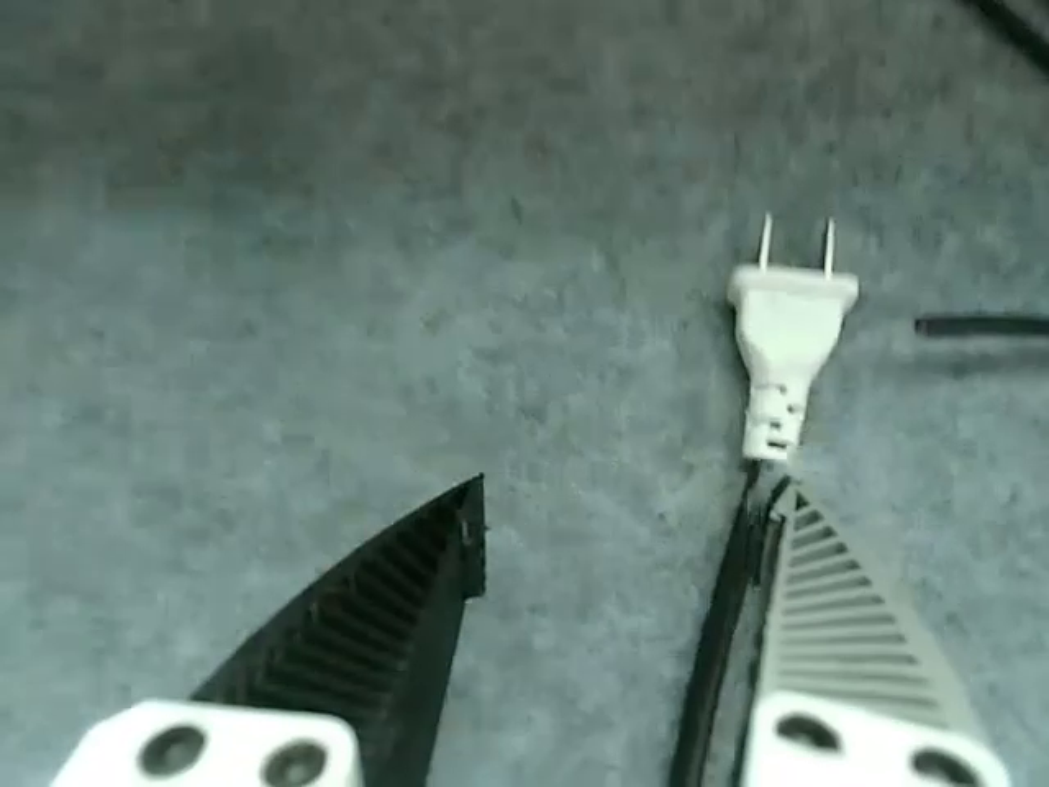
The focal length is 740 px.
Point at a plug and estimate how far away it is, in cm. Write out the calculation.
Position in the image: (792, 338)
Edges: (737, 318), (828, 355)
Span in pixels = √((828 - 737)² + (355 - 318)²) = 98 px
Real span ≈ 1.9 cm
Distance from the camera = focal length · real span / span in pixels = 740 · 1.9 / 98 = 14.3 cm
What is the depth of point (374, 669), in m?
0.089
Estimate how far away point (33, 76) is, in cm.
20.9
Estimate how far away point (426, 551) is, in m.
0.113
